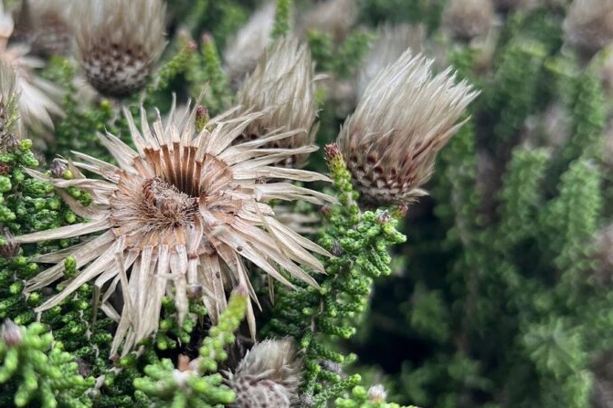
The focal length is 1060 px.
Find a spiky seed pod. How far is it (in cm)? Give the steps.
Location: (179, 219)
Endpoints: (30, 281), (320, 177)
Span in the image = √((320 - 30)² + (281 - 177)²) = 308 px
Physical span ≈ 4.2 cm
Distance from the camera = focal length × physical span / span in the image = 1060 × 4.2 / 308 = 14.5 cm
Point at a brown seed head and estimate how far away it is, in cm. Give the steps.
Location: (402, 129)
Endpoints: (363, 202), (429, 61)
Span in the image = √((429 - 363)² + (202 - 61)²) = 156 px
Physical span ≈ 2.2 cm
Distance from the camera = focal length × physical span / span in the image = 1060 × 2.2 / 156 = 14.9 cm
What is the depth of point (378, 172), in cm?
14.9
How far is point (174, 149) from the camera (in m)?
0.148
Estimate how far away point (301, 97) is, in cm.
15.3
